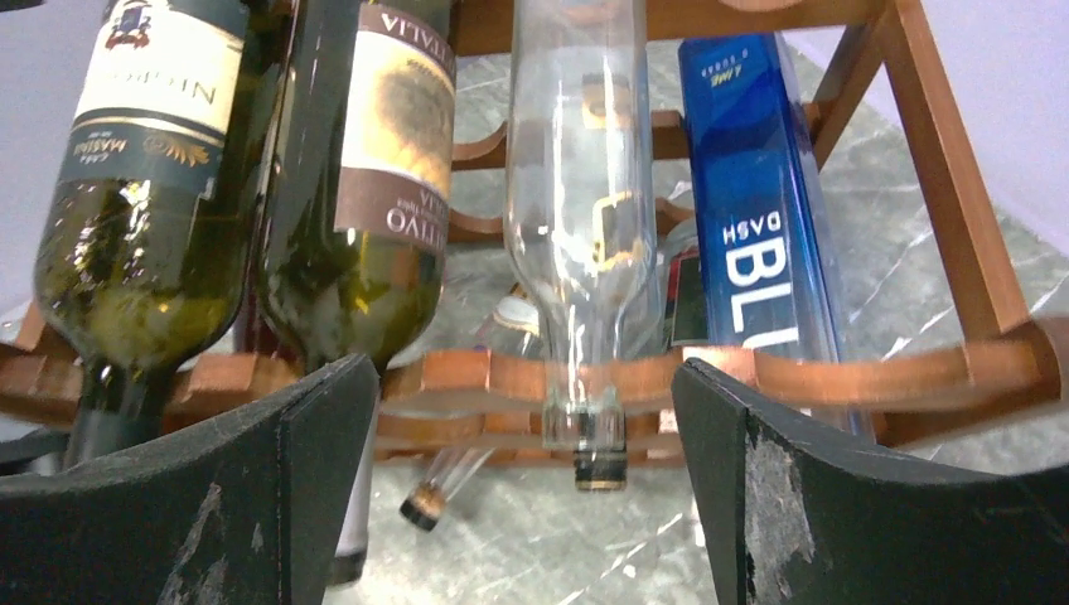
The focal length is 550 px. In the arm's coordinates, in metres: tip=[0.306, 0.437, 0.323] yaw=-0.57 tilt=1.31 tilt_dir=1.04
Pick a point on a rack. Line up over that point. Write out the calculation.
Rack: at (941, 393)
Spot straight below the gripper: (547, 417)
Offset right in the image ≈ 0.142 m
Offset up in the image ≈ 0.007 m
Image right, in the arm's axes = (cos(yaw), sin(yaw)) = (cos(-0.57), sin(-0.57)) = (0.842, -0.540)
Image up, in the arm's axes = (-sin(yaw), cos(yaw)) = (0.540, 0.842)
Move = offset right × image right + offset up × image up = 0.142 × (0.842, -0.540) + 0.007 × (0.540, 0.842) = (0.123, -0.071) m
New position = tip + move = (0.306, 0.437) + (0.123, -0.071) = (0.429, 0.366) m
Length of the move = √(0.123² + (-0.071)²) = 0.142 m
Lined up before moving (within 0.02 m)? 0.142 ≥ 0.02, so no
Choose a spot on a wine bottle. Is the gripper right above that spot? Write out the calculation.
Wine bottle: at (358, 188)
Spot straight below the gripper: (547, 417)
Offset right in the image ≈ -0.064 m
Offset up in the image ≈ 0.074 m
Image right, in the arm's axes = (cos(yaw), sin(yaw)) = (cos(-0.57), sin(-0.57)) = (0.842, -0.540)
Image up, in the arm's axes = (-sin(yaw), cos(yaw)) = (0.540, 0.842)
Move = offset right × image right + offset up × image up = -0.064 × (0.842, -0.540) + 0.074 × (0.540, 0.842) = (-0.014, 0.097) m
New position = tip + move = (0.306, 0.437) + (-0.014, 0.097) = (0.292, 0.534) m
Length of the move = √((-0.014)² + 0.097²) = 0.098 m
Lined up (within 0.02 m)? 0.098 ≥ 0.02, so no
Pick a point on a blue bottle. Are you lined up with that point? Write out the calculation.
Blue bottle: at (769, 274)
Spot straight below the gripper: (547, 417)
Offset right in the image ≈ 0.105 m
Offset up in the image ≈ 0.080 m
Image right, in the arm's axes = (cos(yaw), sin(yaw)) = (cos(-0.57), sin(-0.57)) = (0.842, -0.540)
Image up, in the arm's axes = (-sin(yaw), cos(yaw)) = (0.540, 0.842)
Move = offset right × image right + offset up × image up = 0.105 × (0.842, -0.540) + 0.080 × (0.540, 0.842) = (0.132, 0.011) m
New position = tip + move = (0.306, 0.437) + (0.132, 0.011) = (0.438, 0.448) m
Length of the move = √(0.132² + 0.011²) = 0.132 m
Lined up (within 0.02 m)? 0.132 ≥ 0.02, so no
